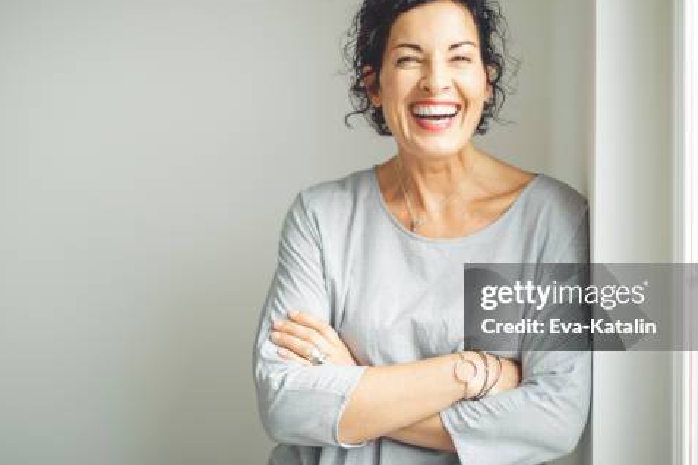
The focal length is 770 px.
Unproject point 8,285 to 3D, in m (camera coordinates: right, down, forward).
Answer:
(-1.00, 0.16, 2.32)

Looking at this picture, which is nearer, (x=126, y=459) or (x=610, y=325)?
(x=610, y=325)

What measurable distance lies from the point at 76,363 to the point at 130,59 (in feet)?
2.96

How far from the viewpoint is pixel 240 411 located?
2.30 metres

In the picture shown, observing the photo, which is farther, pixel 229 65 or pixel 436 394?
pixel 229 65

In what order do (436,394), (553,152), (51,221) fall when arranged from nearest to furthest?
(436,394)
(553,152)
(51,221)

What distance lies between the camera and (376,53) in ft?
4.75

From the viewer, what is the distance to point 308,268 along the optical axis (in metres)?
1.45

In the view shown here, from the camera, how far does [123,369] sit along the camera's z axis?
90.9 inches

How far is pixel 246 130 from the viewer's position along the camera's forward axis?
7.24 ft

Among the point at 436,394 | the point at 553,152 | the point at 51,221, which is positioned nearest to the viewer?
the point at 436,394

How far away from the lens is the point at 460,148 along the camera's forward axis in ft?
4.66

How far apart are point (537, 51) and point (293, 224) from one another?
94 centimetres

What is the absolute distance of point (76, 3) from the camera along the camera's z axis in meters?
2.24

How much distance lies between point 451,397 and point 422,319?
16 cm

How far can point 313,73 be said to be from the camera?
7.17 ft

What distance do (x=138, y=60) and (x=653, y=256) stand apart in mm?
1582

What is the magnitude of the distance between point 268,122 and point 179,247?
1.48 feet

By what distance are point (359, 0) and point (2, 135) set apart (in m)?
1.11

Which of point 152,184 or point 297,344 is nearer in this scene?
point 297,344

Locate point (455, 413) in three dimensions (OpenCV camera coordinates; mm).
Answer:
(178, 300, 1284)

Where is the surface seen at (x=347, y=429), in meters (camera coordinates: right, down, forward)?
(0.00, 0.32, 1.28)

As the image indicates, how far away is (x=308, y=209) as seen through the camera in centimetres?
152
